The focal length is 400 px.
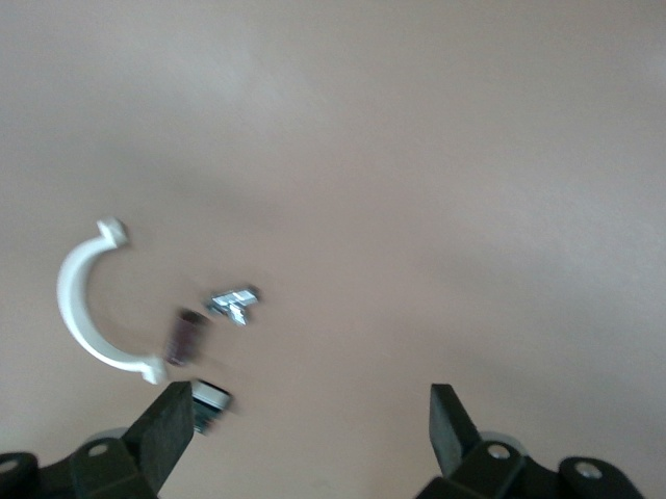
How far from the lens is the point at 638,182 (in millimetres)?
398

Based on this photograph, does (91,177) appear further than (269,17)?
Yes

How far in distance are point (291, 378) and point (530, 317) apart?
0.922ft

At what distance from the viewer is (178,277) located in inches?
18.76

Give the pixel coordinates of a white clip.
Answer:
[72, 296]

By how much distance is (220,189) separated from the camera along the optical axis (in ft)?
1.476

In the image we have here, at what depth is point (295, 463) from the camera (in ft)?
1.668

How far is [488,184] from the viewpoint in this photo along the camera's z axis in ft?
1.363

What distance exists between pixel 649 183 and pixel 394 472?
42.7 centimetres

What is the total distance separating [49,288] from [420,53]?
1.691 feet

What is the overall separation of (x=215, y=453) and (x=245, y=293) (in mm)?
230

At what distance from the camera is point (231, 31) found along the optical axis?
41.5 cm

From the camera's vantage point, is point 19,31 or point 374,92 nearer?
point 374,92

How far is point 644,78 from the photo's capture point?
38.0 centimetres

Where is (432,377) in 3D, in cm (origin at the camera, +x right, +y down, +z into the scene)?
(11.1, 14.3, 46.4)

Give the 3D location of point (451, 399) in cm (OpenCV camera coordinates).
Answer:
(3.9, 4.9, 13.5)

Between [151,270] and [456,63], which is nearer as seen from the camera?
[456,63]

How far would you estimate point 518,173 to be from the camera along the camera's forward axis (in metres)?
0.410
